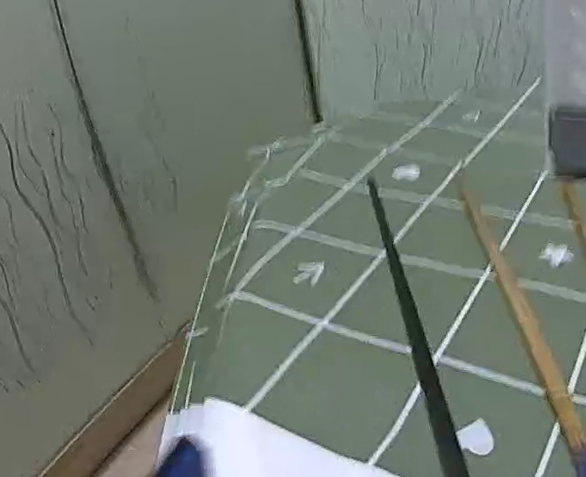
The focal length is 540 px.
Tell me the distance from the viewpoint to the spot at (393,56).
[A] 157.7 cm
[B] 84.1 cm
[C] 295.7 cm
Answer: B
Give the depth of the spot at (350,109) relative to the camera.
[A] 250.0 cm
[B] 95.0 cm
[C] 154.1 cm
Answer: B
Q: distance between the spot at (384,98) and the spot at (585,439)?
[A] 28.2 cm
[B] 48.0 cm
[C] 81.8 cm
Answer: C
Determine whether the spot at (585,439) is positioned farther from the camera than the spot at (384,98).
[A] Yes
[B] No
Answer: B
